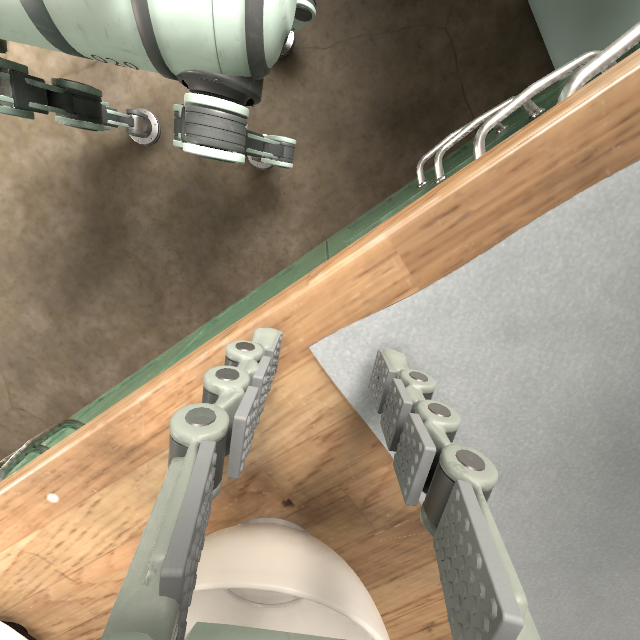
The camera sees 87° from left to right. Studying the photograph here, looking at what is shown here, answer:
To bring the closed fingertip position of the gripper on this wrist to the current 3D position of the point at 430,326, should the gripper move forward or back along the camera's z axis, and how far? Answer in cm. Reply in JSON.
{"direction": "forward", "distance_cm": 3.0}

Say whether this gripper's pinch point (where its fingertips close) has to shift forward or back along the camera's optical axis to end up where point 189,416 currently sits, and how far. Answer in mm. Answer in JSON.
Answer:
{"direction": "back", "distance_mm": 61}

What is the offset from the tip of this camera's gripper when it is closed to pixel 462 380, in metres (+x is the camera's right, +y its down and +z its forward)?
(0.077, 0.008, 0.039)

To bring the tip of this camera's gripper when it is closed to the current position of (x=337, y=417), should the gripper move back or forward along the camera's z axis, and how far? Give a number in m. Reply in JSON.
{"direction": "forward", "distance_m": 0.049}

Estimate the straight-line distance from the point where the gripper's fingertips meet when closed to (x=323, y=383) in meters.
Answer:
0.04

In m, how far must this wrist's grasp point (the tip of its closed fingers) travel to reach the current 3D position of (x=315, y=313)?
0.04

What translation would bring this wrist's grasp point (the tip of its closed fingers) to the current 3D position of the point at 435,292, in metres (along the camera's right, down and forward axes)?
(0.056, -0.040, 0.023)

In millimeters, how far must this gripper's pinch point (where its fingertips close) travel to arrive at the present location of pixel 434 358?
69

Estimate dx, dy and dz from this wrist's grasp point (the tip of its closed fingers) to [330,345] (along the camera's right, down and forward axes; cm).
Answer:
(0.3, -1.2, 3.3)

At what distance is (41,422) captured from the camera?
127.5cm

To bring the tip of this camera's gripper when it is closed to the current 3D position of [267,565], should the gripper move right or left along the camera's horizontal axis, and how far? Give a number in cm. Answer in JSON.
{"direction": "left", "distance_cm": 2.7}

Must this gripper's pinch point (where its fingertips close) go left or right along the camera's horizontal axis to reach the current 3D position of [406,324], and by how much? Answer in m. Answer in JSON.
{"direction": "right", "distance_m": 0.043}

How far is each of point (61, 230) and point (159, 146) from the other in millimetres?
420

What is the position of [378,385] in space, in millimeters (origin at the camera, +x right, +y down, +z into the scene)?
(26, 30, 151)

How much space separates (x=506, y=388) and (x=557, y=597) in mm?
181

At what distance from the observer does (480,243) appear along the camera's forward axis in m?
0.16

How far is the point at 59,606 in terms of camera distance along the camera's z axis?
0.25 meters

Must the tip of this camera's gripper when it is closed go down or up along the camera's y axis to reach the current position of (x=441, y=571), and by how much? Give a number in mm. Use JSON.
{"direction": "down", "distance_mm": 35}

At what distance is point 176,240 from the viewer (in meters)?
1.06

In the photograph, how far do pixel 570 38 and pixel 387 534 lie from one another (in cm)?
116.8
